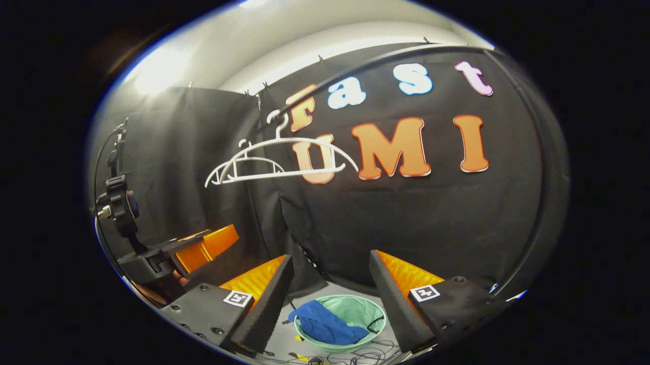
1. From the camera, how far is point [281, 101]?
108.0 centimetres.
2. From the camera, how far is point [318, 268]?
120.0 centimetres.
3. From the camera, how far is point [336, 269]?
109.9 centimetres.
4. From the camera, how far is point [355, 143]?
85.3 centimetres.
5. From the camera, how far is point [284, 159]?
115.7 centimetres.
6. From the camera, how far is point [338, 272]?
109.1 centimetres.
